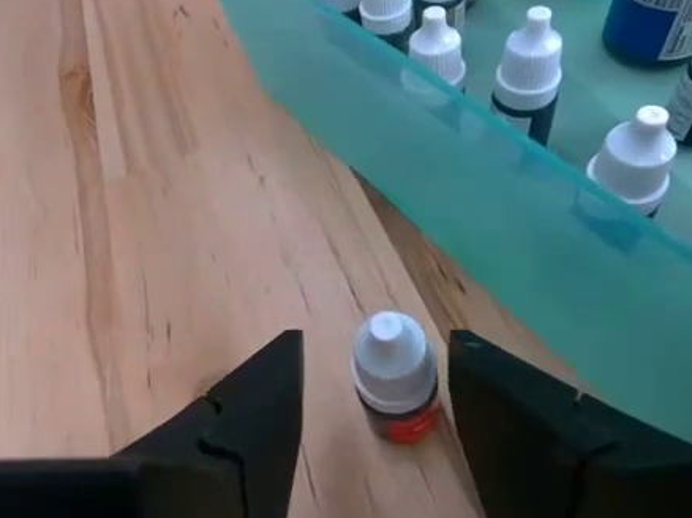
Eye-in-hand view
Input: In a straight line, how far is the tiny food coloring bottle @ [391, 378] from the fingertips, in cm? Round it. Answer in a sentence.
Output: The gap between the jaw tips and the tiny food coloring bottle @ [391, 378] is about 1 cm.
